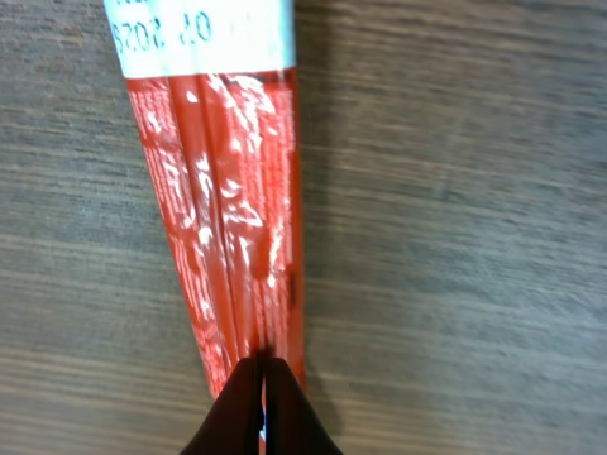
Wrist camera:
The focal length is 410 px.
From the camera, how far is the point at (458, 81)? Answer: 74 millimetres
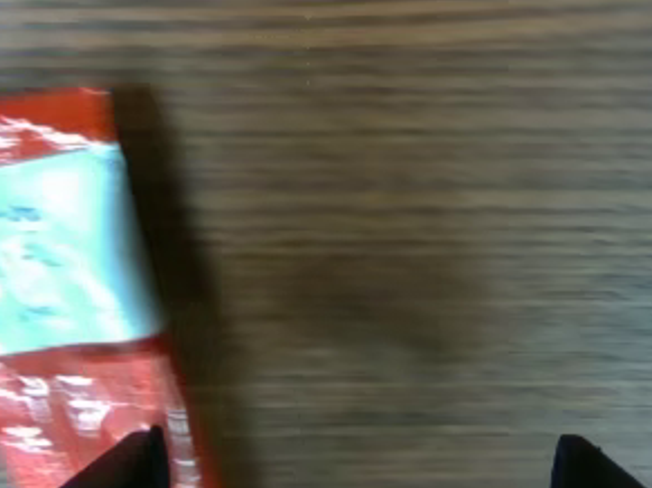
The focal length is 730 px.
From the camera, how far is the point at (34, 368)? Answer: 98 millimetres
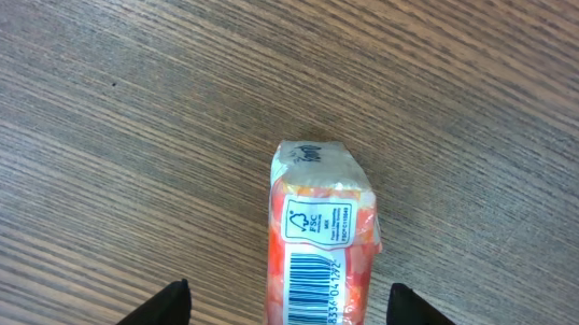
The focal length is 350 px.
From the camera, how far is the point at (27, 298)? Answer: 158 millimetres
